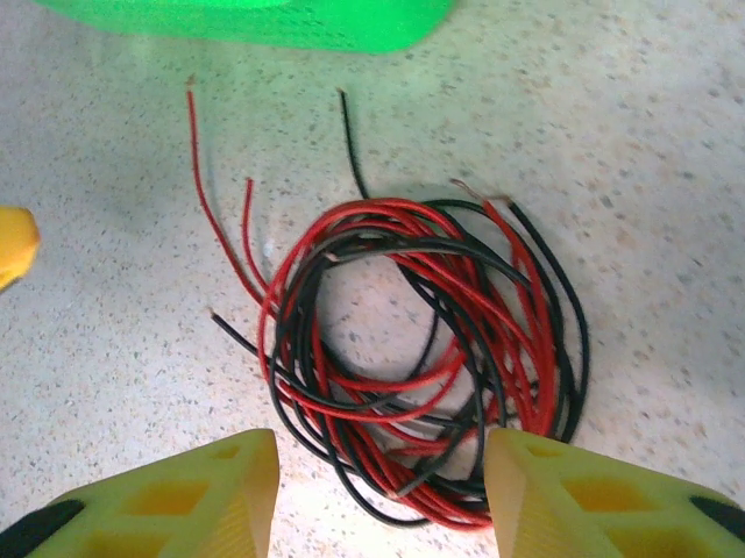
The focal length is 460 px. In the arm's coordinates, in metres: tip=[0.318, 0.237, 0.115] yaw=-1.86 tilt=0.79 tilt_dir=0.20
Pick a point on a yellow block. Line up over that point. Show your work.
Yellow block: pixel (19, 233)
Spot straight below the gripper: (484, 419)
Error right in the image ≈ -0.166 m
Error up in the image ≈ 0.075 m
Image right, in the arm's axes = (cos(yaw), sin(yaw)) = (cos(-1.86), sin(-1.86)) = (-0.285, -0.958)
Image up, in the arm's axes = (-sin(yaw), cos(yaw)) = (0.958, -0.285)
Move = error right × image right + error up × image up = -0.166 × (-0.285, -0.958) + 0.075 × (0.958, -0.285) = (0.119, 0.138) m
Target = tip + move = (0.318, 0.237) + (0.119, 0.138) = (0.437, 0.375) m
Length of the move = √(0.119² + 0.138²) = 0.182 m
Already lined up (within 0.02 m)? 0.182 ≥ 0.02, so no
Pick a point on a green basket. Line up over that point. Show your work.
Green basket: pixel (363, 26)
Spot straight below the gripper: (484, 419)
Error right in the image ≈ -0.037 m
Error up in the image ≈ 0.170 m
Image right, in the arm's axes = (cos(yaw), sin(yaw)) = (cos(-1.86), sin(-1.86)) = (-0.285, -0.958)
Image up, in the arm's axes = (-sin(yaw), cos(yaw)) = (0.958, -0.285)
Move = error right × image right + error up × image up = -0.037 × (-0.285, -0.958) + 0.170 × (0.958, -0.285) = (0.173, -0.013) m
Target = tip + move = (0.318, 0.237) + (0.173, -0.013) = (0.491, 0.224) m
Length of the move = √(0.173² + (-0.013)²) = 0.173 m
Already lined up (within 0.02 m)? 0.173 ≥ 0.02, so no
